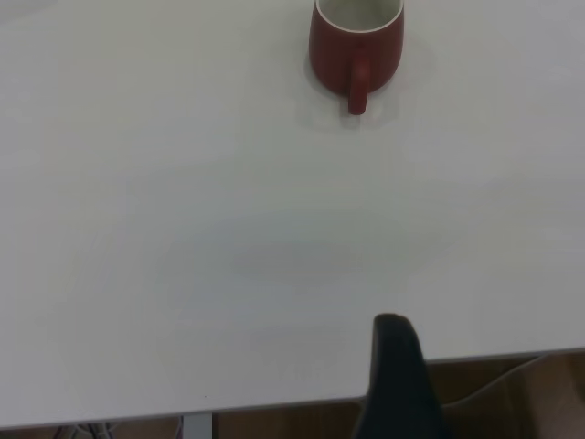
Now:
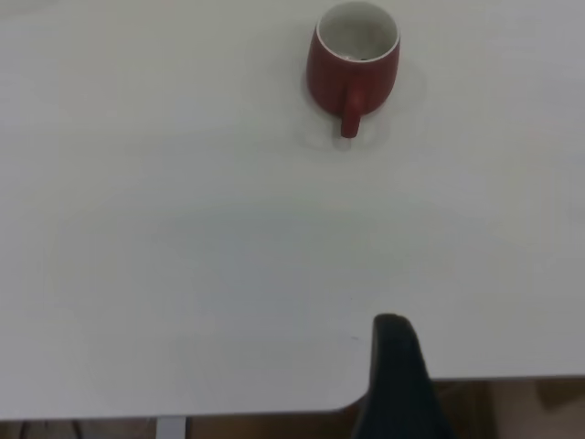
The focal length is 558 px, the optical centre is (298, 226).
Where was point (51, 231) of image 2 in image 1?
[56, 231]
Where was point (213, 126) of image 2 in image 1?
[216, 115]
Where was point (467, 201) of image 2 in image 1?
[487, 172]
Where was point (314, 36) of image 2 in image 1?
[315, 9]
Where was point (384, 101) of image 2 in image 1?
[392, 77]
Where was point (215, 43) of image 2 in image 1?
[214, 32]
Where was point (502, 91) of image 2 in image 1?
[515, 58]
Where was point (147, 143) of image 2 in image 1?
[150, 136]
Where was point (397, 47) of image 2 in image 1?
[401, 14]
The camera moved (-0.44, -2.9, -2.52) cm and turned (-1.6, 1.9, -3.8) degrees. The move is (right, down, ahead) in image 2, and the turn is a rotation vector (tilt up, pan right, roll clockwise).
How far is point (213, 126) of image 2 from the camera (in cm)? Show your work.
Same point in image 1: (216, 115)
Lens distortion: small
With the camera's turn undone = (216, 115) rotated by (1.6, -1.9, 3.8) degrees = (205, 92)
Shift in y = 92 − 126 = -34 px
Pixels from centre = 92 − 226 = -134 px
Depth = (focal length × move down − pixels from centre × move ahead) / shift = (558 × (-2.9) − (-134) × (-2.52)) / (-34) = (-1618.2 − 337.68) / (-34) = -1955.88 / (-34) = 57.5 cm
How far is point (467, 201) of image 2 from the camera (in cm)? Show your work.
Same point in image 1: (487, 172)
Lens distortion: small
With the camera's turn undone = (487, 172) rotated by (1.6, -1.9, 3.8) degrees = (471, 169)
Shift in y = 169 − 201 = -32 px
Pixels from centre = 169 − 226 = -57 px
Depth = (focal length × move down − pixels from centre × move ahead) / shift = (558 × (-2.9) − (-57) × (-2.52)) / (-32) = (-1618.2 − 143.64) / (-32) = -1761.84 / (-32) = 55.1 cm
